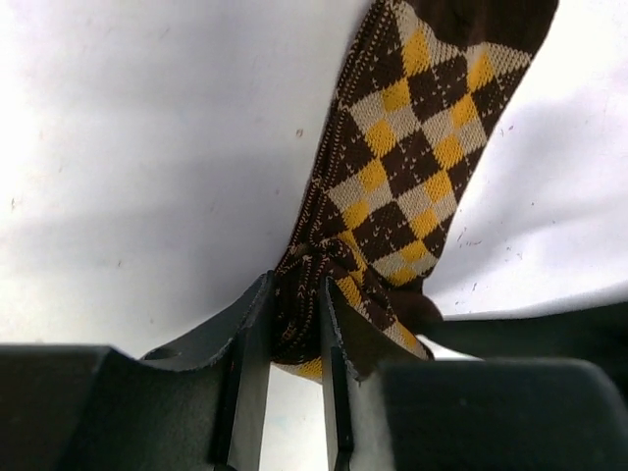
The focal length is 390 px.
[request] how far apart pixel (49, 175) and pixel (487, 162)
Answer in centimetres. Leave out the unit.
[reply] 18.9
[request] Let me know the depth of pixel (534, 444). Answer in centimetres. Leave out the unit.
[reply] 3.0
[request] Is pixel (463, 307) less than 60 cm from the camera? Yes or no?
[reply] yes
